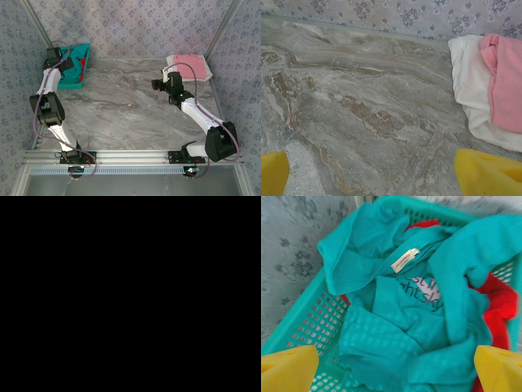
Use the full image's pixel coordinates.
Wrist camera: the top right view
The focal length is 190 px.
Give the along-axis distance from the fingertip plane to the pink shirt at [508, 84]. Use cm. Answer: 22.9 cm
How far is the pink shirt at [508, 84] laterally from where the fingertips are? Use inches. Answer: right: 9.6 in
